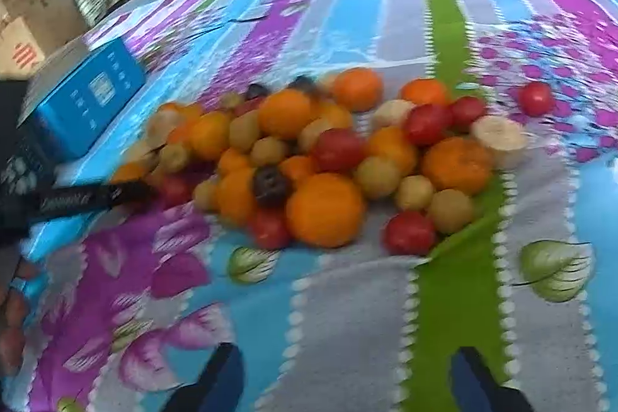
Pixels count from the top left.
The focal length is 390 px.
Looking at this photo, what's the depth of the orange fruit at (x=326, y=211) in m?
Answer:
0.205
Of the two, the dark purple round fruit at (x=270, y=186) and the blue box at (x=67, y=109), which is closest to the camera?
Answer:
dark purple round fruit
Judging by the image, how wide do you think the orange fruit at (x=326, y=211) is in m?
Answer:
0.043
